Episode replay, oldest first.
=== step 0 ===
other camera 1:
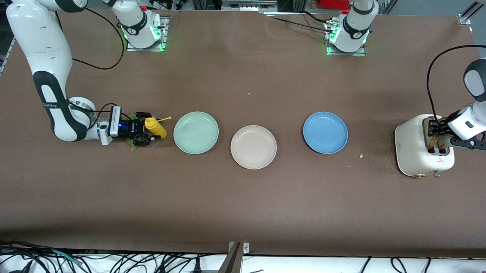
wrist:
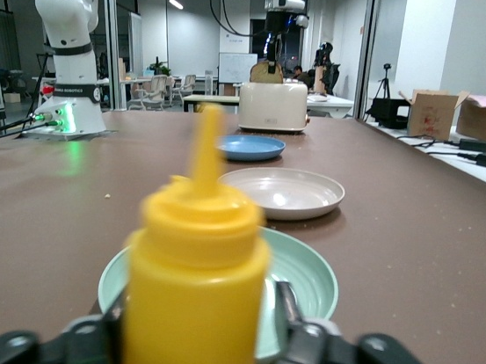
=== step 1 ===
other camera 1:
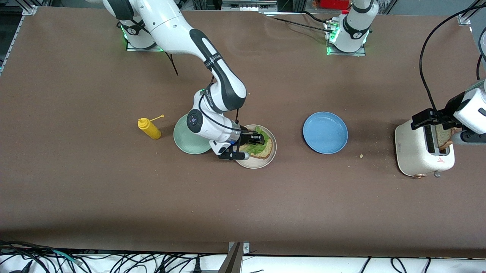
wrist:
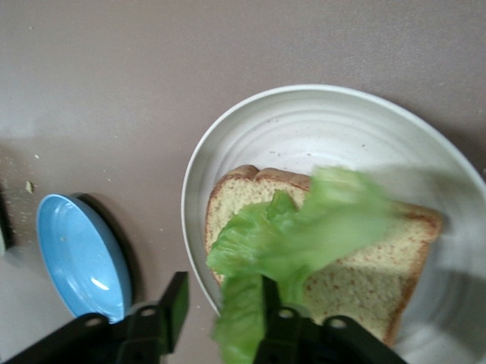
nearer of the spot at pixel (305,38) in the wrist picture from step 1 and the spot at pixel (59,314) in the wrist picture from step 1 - the spot at pixel (305,38) in the wrist picture from step 1
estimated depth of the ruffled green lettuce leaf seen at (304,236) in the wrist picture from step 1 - 14.7 cm
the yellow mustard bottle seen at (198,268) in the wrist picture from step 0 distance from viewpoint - 10.1 cm
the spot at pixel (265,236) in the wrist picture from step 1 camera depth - 15.7 cm
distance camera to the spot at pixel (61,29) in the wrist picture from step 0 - 86.4 cm
